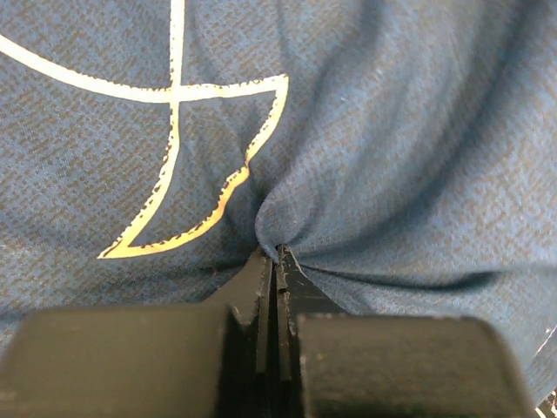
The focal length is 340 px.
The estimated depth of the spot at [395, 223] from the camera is 5.8 inches.
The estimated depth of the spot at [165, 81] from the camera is 4.8 inches.
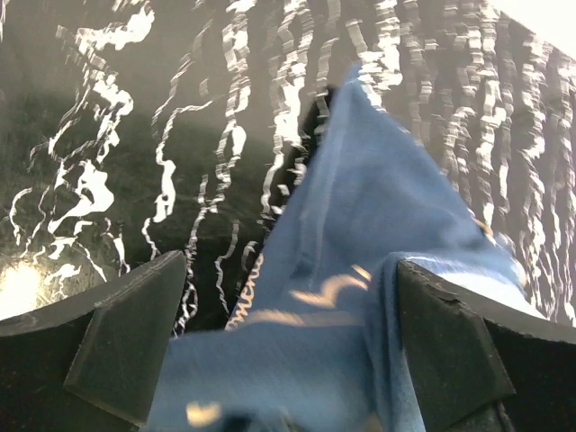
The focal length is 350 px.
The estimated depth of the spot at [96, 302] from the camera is 3.6 inches.
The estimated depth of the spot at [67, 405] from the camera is 3.0 inches.
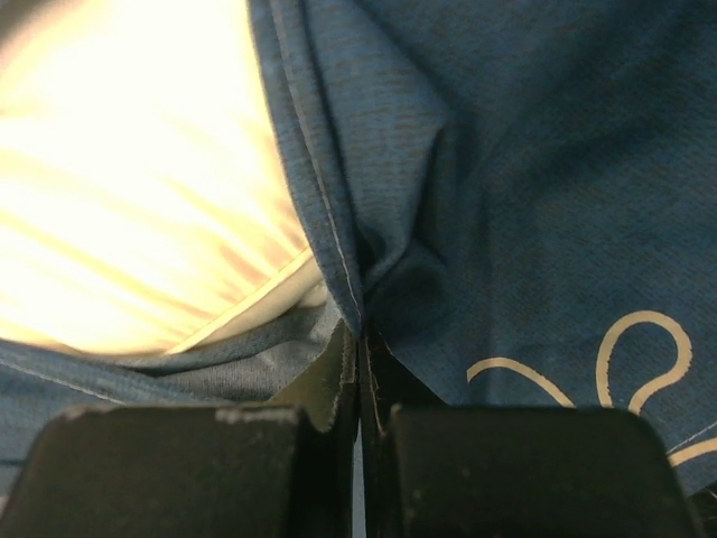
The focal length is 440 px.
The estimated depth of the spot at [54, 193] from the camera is 5.2 inches.
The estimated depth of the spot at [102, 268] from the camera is 5.4 inches.
